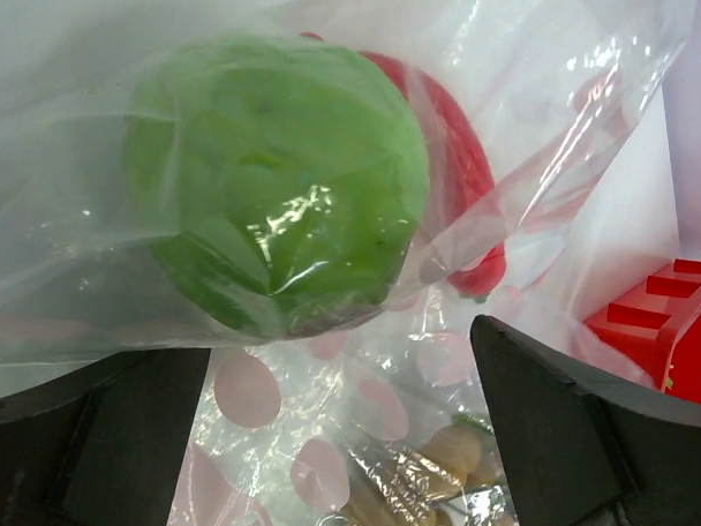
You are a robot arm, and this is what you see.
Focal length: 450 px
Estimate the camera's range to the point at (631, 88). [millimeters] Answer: 413
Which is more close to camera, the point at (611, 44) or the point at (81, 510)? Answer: point at (81, 510)
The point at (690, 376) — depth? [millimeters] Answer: 697
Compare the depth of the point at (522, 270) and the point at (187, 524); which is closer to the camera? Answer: point at (187, 524)
